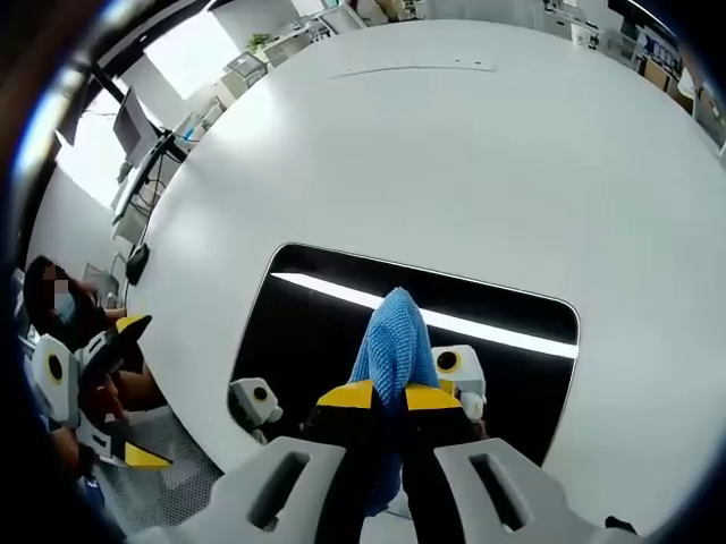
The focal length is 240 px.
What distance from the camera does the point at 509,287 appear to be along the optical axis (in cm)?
12.9

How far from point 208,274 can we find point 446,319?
0.24m

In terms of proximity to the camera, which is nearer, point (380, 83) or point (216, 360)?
point (216, 360)

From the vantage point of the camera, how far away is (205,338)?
189mm

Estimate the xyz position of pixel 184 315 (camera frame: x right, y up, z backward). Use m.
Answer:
(-0.226, -0.048, -0.212)

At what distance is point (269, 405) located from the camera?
0.472 feet

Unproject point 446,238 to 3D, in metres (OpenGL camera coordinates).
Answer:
(0.048, 0.025, -0.155)

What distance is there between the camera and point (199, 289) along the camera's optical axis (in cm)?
21.6

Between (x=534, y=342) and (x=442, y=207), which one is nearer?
(x=534, y=342)

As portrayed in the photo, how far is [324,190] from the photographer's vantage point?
0.20 meters

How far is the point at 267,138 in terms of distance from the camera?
288mm

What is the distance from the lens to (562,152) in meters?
0.15

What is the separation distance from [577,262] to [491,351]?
9.1cm

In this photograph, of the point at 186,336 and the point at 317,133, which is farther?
the point at 317,133

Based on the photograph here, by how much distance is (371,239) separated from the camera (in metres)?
0.17

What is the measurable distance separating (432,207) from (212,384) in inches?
9.75

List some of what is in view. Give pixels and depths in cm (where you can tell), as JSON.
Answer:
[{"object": "blue cleaning cloth", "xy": [394, 339], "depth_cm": 10.1}, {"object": "dark rectangular mirror", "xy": [329, 329]}]

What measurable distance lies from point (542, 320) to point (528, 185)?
0.348 ft
